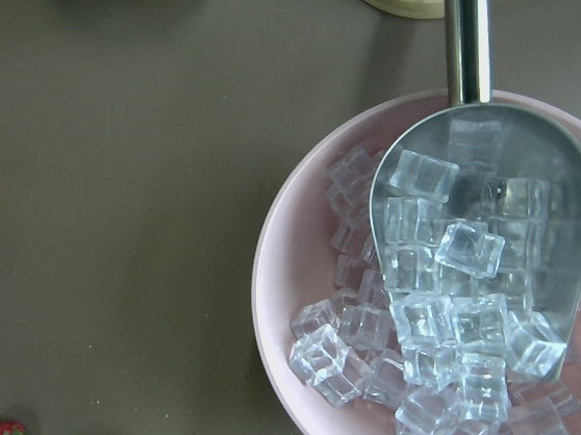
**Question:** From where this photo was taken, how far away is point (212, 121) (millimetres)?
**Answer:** 349 mm.

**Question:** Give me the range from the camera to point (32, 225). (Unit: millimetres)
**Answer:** 355 mm.

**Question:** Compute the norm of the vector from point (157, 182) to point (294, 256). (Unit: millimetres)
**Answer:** 132 mm.

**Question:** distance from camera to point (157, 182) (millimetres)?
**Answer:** 349 mm.

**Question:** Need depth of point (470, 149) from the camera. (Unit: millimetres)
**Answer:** 238 mm.

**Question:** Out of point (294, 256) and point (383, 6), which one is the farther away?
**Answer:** Point (383, 6).

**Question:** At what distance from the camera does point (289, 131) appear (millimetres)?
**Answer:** 343 mm.

